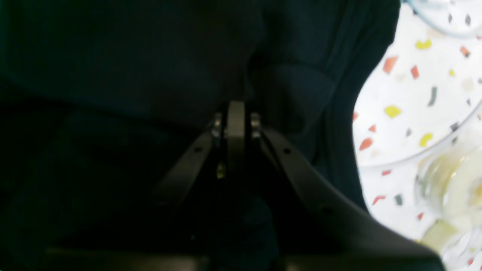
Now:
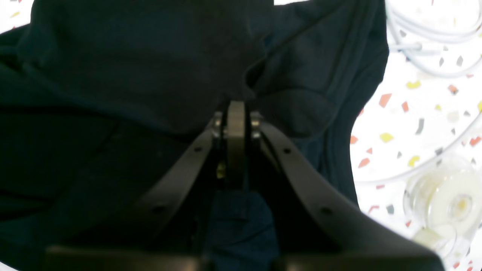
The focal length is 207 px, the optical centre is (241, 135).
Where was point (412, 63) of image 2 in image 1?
[420, 17]
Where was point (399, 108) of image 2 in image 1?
[408, 74]
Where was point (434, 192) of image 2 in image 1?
[453, 176]
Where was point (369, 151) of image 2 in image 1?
[373, 129]
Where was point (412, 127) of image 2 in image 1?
[423, 97]
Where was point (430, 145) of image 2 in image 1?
[444, 119]
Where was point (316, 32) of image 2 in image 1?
out of view
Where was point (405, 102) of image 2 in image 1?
[414, 67]
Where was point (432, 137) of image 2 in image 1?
[446, 109]
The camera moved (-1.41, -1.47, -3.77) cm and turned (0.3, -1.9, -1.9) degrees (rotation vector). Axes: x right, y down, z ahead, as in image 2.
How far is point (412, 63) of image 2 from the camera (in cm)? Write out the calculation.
Match in image 1: (420, 17)
Lens distortion: small
Corrected for the turn = (420, 17) rotated by (-0.3, 1.9, 1.9) degrees = (436, 21)
Disparity in y = 21 - 63 = -42 px
Pixels from centre = 21 - 135 = -114 px
Depth = (focal length * move down - pixels from centre * move ahead) / disparity = (207 * (-1.47) - (-114) * (-3.77)) / (-42) = (-304.29 - 429.78) / (-42) = -734.07 / (-42) = 17.5 cm
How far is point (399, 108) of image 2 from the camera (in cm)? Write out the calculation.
Match in image 1: (408, 74)
Lens distortion: small
Corrected for the turn = (408, 74) rotated by (-0.3, 1.9, 1.9) degrees = (421, 79)
Disparity in y = 79 - 108 = -29 px
Pixels from centre = 79 - 135 = -56 px
Depth = (focal length * move down - pixels from centre * move ahead) / disparity = (207 * (-1.47) - (-56) * (-3.77)) / (-29) = (-304.29 - 211.12) / (-29) = -515.41 / (-29) = 17.8 cm
